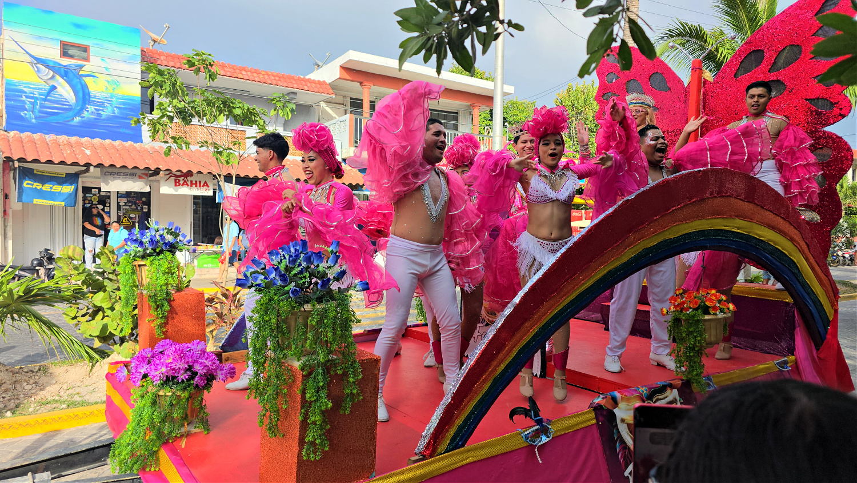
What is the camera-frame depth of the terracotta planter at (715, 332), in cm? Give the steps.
Edges: (711, 314), (711, 347)
Physical size across the view ≈ 23.6 cm
Size in pixels = 347 - 314 = 33 px
Focal length ≈ 500 px
Depth = focal length · physical size / size in pixels = 500 · 23.6 / 33 = 357.6 cm
